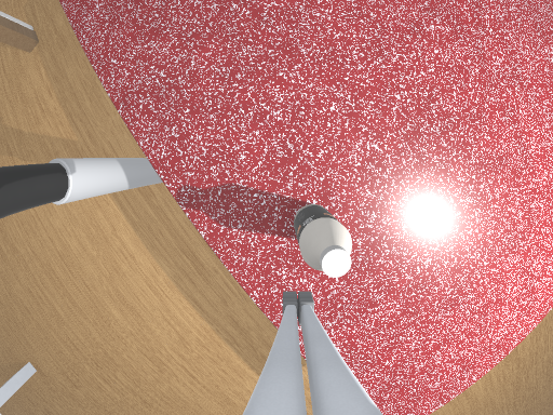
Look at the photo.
Given the surface at (376, 160) and the bottle at (323, 239), return the one farther from the camera.
Answer: The surface at (376, 160)
Given the surface at (394, 45) and the surface at (435, 398), return the one farther from the camera.
Answer: The surface at (435, 398)
Given the surface at (137, 343) and the surface at (508, 86), return the one farther from the camera.
Answer: The surface at (137, 343)
Depth to the surface at (366, 52), please. Report lengths in centimeters.
Answer: About 40.0cm
depth from camera for the surface at (544, 93)
Report lengths in centimeters.
Answer: About 39.8cm
Roughly how far is the surface at (435, 398) from the surface at (376, 160) in the actual scene (centimeters)?
Answer: About 63.9cm
Could you work out the distance between the bottle at (323, 239) and the surface at (394, 45) (centimeters)?
Answer: About 36.8cm
